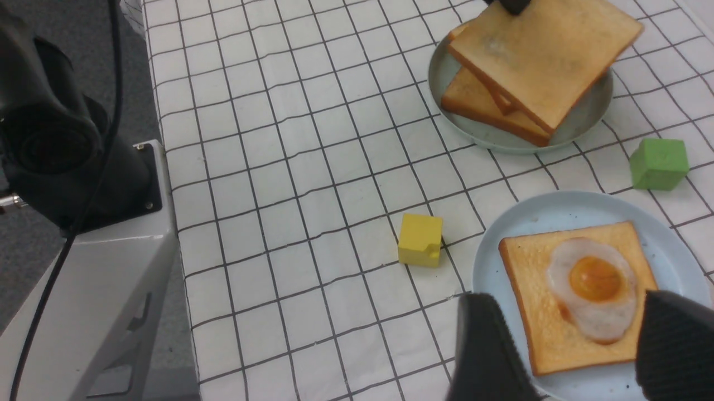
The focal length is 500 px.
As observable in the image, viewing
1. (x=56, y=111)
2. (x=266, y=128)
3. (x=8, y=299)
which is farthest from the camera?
(x=8, y=299)

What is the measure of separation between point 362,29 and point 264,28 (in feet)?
0.398

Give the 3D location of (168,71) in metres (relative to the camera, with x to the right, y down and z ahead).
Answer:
(-0.236, -0.164, 0.602)

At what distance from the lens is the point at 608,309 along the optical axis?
40.5 centimetres

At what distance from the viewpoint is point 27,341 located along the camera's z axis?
470mm

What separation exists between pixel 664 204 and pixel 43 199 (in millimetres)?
567

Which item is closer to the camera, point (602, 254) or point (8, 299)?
point (602, 254)

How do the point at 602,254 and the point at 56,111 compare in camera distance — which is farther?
the point at 602,254

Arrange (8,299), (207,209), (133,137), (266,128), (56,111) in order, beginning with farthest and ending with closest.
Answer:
(133,137), (8,299), (266,128), (207,209), (56,111)

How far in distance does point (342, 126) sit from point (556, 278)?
0.266m

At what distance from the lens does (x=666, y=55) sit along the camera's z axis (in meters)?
0.563

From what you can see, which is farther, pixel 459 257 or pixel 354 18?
pixel 354 18

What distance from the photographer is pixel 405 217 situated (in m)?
0.447

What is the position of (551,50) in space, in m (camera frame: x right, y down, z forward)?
(0.160, -0.139, 0.442)

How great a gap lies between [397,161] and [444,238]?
9.8cm

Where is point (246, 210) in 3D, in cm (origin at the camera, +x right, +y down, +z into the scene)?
(-12.0, 0.1, 50.2)

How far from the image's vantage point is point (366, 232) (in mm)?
480

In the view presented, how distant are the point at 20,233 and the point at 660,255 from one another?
1458 millimetres

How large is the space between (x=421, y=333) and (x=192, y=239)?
0.774 feet

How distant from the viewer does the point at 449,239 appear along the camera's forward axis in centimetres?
47.1

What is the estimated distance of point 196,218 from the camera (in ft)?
1.646

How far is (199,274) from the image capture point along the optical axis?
472mm

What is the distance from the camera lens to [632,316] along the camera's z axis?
40.3 centimetres
